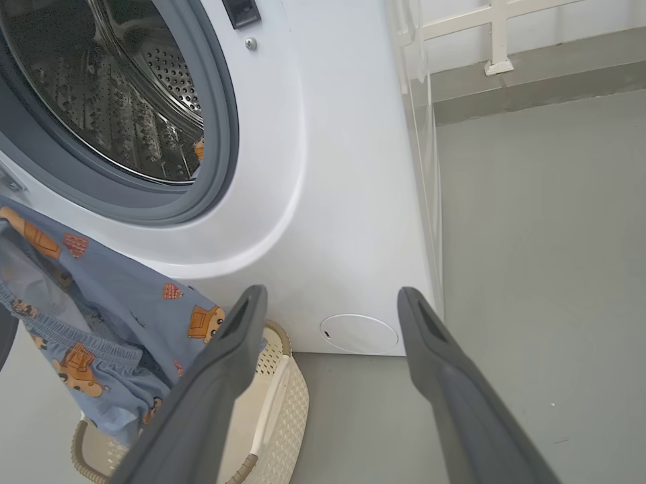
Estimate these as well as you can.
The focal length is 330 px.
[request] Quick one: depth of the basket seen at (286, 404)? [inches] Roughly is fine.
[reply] 15 in
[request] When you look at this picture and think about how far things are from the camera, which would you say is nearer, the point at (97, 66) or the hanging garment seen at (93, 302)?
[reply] the hanging garment seen at (93, 302)
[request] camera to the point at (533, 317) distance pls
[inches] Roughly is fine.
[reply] 18 in
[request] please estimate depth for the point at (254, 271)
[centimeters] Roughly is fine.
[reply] 39 cm
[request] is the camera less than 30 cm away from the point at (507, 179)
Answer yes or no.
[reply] no
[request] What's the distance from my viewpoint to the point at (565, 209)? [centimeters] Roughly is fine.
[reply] 57 cm
